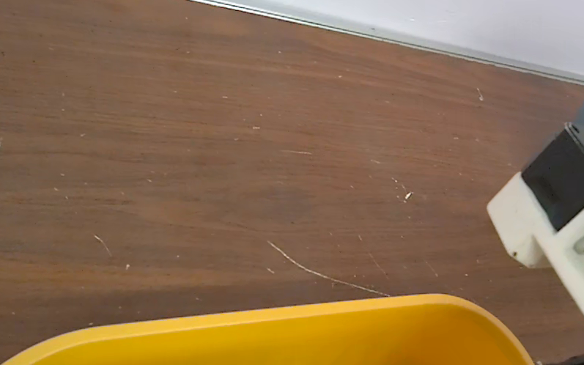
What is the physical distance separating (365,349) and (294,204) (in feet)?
0.405

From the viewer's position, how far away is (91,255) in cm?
29.4

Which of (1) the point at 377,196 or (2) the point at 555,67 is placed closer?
(1) the point at 377,196

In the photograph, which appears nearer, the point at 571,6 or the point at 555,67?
the point at 571,6

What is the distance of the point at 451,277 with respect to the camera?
0.345 m

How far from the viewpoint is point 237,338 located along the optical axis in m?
0.220

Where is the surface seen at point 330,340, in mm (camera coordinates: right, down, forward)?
(20, 75, 242)

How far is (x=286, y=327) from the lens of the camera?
224 mm

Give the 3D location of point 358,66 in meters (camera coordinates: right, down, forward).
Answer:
(0.066, -0.099, 0.477)

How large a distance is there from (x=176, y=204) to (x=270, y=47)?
184 millimetres

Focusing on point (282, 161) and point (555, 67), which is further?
point (555, 67)

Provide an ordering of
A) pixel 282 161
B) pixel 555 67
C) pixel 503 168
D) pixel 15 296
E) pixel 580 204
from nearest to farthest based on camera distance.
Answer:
pixel 580 204 → pixel 15 296 → pixel 282 161 → pixel 503 168 → pixel 555 67

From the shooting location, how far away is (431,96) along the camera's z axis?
19.04 inches

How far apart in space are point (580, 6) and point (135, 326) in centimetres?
58.4

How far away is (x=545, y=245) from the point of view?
6.48 inches

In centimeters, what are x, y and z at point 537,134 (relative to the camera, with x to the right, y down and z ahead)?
(26.5, -4.9, 50.1)

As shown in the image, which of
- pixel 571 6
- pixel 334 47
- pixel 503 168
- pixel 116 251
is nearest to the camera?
pixel 116 251

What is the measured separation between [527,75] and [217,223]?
43.1 centimetres

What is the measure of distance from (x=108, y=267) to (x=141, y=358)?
0.300 feet

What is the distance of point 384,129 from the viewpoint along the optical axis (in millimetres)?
433

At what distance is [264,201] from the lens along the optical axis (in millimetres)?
347

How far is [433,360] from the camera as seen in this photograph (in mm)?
273

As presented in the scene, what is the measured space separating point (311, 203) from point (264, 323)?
14.8cm
